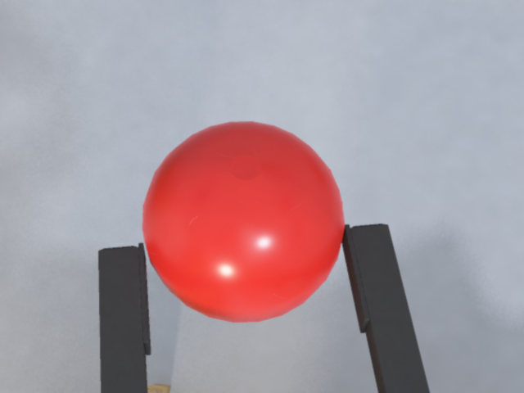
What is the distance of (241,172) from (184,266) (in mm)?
35

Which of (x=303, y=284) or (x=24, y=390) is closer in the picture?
(x=303, y=284)

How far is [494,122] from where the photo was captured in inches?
45.65

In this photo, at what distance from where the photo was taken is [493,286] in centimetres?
111.7

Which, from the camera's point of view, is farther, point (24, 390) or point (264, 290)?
point (24, 390)

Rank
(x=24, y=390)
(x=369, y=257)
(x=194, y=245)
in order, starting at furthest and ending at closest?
(x=24, y=390), (x=369, y=257), (x=194, y=245)

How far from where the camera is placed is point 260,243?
0.822 feet

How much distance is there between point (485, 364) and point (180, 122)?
53.9 cm

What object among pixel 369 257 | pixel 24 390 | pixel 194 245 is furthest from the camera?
pixel 24 390

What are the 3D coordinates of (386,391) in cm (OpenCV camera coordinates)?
(3.8, 6.0, 25.1)

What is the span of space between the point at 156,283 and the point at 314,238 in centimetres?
88.2

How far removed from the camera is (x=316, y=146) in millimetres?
1153

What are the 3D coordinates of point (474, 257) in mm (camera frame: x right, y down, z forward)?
(294, 84, 1125)

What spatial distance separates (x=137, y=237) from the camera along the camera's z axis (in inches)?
44.51

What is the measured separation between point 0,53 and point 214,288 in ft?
3.34

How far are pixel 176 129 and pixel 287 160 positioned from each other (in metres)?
0.91

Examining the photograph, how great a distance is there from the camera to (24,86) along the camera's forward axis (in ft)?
3.84

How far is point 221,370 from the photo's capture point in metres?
1.10

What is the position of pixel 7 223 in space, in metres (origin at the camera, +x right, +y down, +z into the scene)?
(-0.355, 0.037, 1.134)

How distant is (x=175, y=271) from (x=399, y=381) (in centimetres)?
7.9

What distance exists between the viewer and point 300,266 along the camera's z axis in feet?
0.85

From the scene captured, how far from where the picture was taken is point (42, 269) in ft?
3.68
